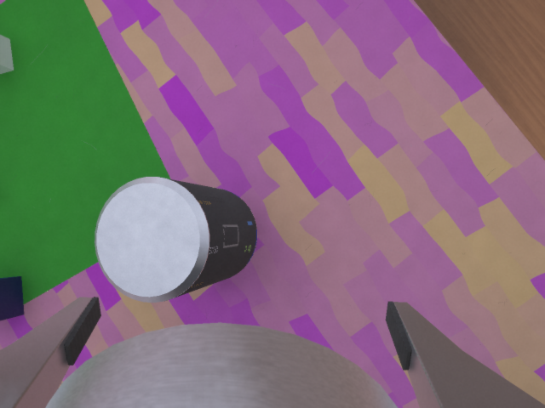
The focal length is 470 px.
[request] How far should you strafe to line up with the can?
[reply] About 0.048 m to the left.
[request] What lateral offset separates pixel (526, 285) from the gripper's fingertips?
[reply] 0.184 m to the right to line up with pixel (526, 285).
[request] Give the fingertip-relative position of pixel (371, 320), gripper frame.
[reply] That's 0.082 m to the right, 0.123 m down and 0.155 m forward.
[request] How far left/right must the TCP travel to sit in line with pixel (427, 212)?
[reply] Looks like 0.121 m to the right.
[request] Depth reading at the can?
[reply] Roughly 0.265 m from the viewpoint.
